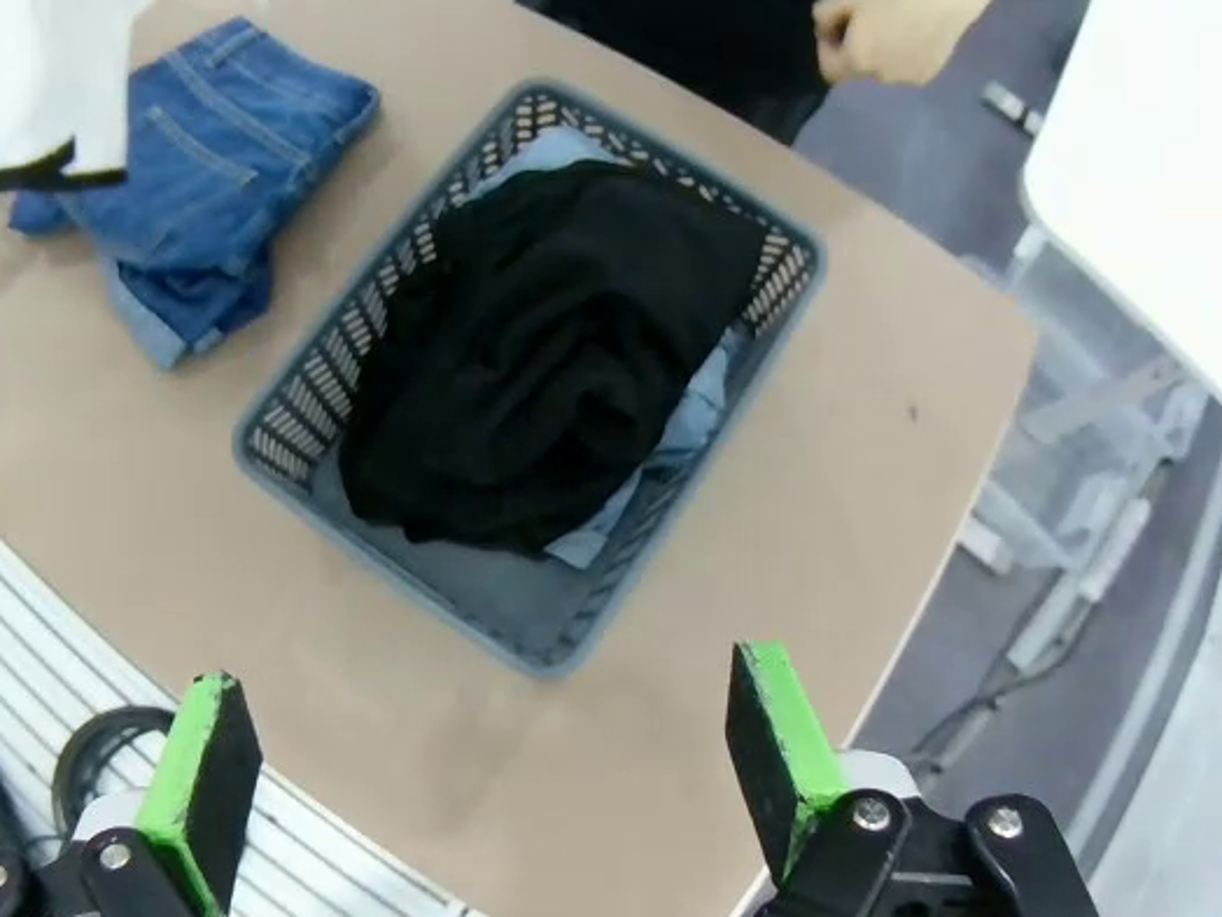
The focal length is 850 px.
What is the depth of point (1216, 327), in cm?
61.9
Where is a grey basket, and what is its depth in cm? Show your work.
Pixel: (537, 612)
Edges: (390, 572), (676, 152)
Span in the image = √((676 - 390)² + (572 - 152)²) = 508 px
Physical span ≈ 32.2 cm
Distance = focal length · physical span / span in the image = 850 · 32.2 / 508 = 53.9 cm
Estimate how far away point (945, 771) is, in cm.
136.2
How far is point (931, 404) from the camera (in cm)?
58.1
